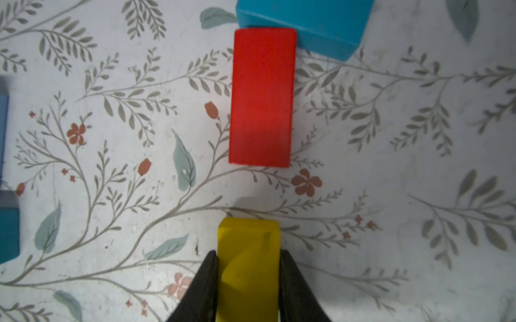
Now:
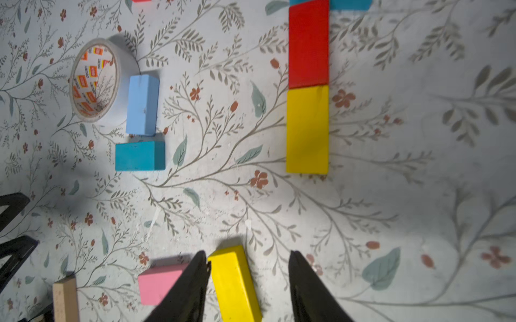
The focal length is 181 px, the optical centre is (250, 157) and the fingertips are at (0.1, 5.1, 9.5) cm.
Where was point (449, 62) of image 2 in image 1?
[435, 157]
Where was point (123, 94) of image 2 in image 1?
out of view
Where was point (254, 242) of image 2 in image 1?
out of view
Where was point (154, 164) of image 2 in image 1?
out of view
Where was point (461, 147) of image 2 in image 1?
[439, 268]
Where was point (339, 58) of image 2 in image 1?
[303, 122]
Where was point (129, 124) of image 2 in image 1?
out of view
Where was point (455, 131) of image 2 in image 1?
[434, 247]
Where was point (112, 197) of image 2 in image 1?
out of view
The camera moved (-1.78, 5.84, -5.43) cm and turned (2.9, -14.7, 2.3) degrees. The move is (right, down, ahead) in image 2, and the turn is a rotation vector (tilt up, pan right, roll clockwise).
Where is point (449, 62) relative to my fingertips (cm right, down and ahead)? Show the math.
In image 1: (435, 157)
Lens distortion: small
With the camera's turn undone = (435, 157) rotated by (-2.9, 14.7, -2.3) degrees = (568, 156)
Disparity in x = 568 - 449 = 119 px
Pixels from centre = 568 - 250 = 318 px
Depth = (focal length · move right - pixels from centre · move ahead) / disparity = (181 · (-1.78) - 318 · (-5.43)) / 119 = (-322.18 - (-1726.74)) / 119 = 1404.56 / 119 = 11.8 cm
Right of the camera ≈ 13.1 cm
Down from the camera ≈ -5.8 cm
From the fingertips = (right, down, depth) - fingertips = (13.1, -5.8, 11.8) - (0.1, 5.1, 9.5) = (13.0, -10.9, 2.3) cm
Between the fingers? no
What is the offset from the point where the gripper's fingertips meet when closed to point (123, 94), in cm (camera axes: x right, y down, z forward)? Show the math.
In image 1: out of view, so can't triangulate
Estimated depth ≈ 19.9 cm
Right of the camera ≈ -14.0 cm
Down from the camera ≈ -6.5 cm
From the fingertips = (right, down, depth) - fingertips = (-14.0, -6.5, 19.9) - (0.1, 5.1, 9.5) = (-14.1, -11.6, 10.4) cm
Between the fingers? no
